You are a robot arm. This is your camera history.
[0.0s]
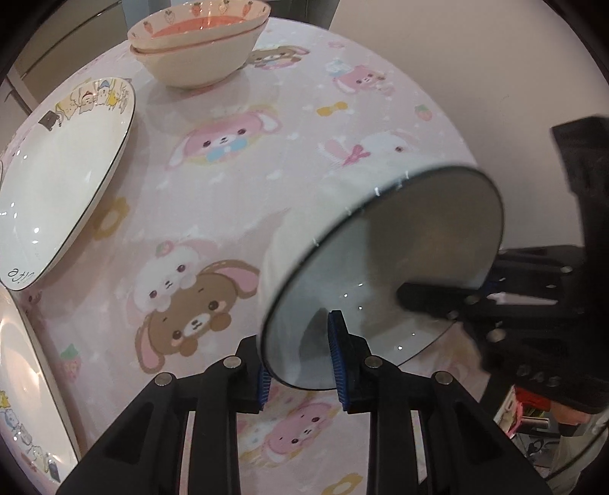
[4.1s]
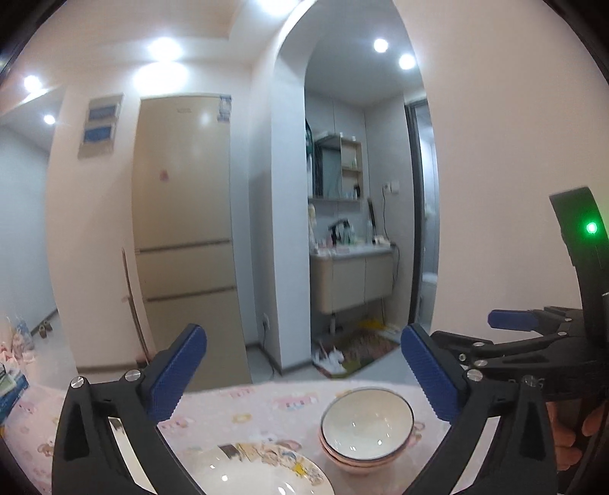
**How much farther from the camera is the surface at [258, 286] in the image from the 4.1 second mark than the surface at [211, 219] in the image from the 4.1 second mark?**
0.581 metres

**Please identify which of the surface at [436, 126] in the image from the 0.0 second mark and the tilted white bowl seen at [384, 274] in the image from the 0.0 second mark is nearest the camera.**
The tilted white bowl seen at [384, 274] in the image from the 0.0 second mark

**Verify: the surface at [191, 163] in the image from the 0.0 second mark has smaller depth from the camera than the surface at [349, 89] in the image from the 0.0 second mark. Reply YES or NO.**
YES

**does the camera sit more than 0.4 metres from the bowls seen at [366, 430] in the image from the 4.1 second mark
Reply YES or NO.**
NO

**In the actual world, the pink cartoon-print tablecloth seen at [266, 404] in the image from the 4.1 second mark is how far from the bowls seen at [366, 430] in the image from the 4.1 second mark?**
0.210 metres

